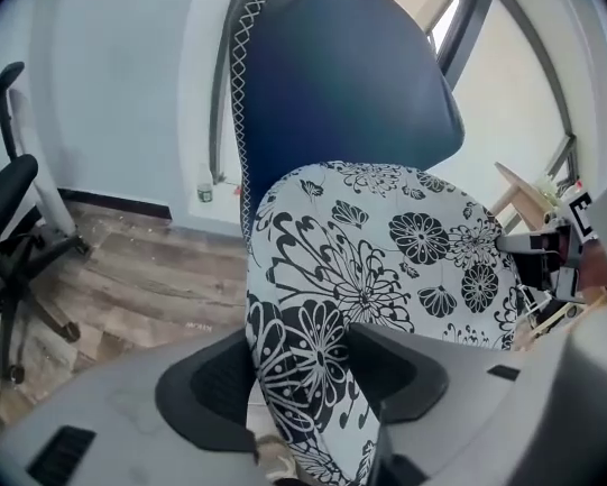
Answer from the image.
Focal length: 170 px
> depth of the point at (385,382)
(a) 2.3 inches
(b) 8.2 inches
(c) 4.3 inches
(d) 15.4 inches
a
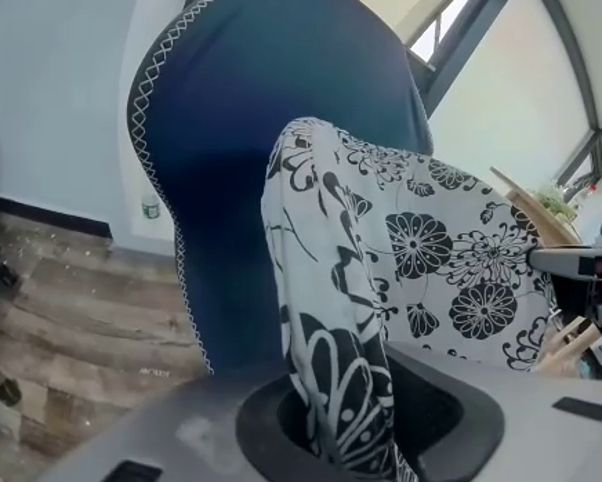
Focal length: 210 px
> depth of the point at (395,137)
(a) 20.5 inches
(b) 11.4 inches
b
